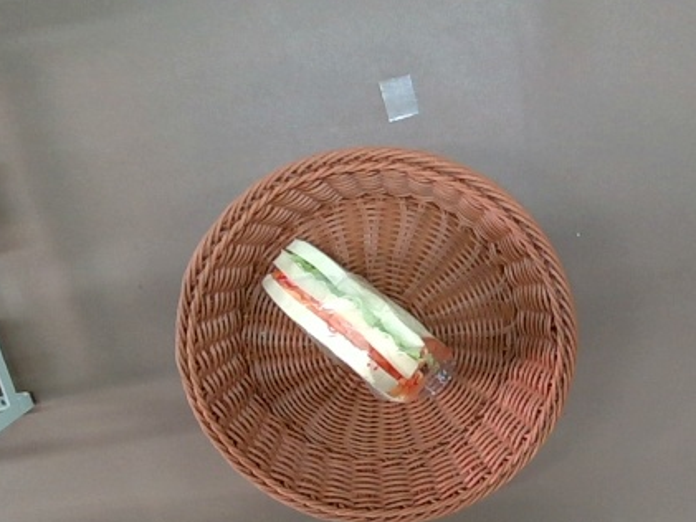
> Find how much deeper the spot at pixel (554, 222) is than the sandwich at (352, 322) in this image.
8.2 centimeters.
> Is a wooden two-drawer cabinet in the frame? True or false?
False.
